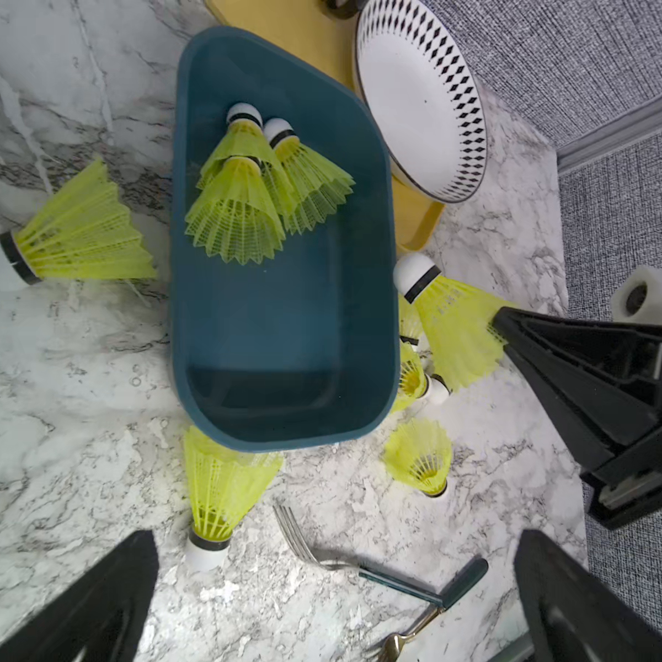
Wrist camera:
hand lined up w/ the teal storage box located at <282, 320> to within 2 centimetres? nope
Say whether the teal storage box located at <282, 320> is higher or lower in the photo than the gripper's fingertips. higher
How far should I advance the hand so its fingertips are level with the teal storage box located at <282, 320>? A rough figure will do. 8 inches
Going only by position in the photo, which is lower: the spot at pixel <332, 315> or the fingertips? the fingertips
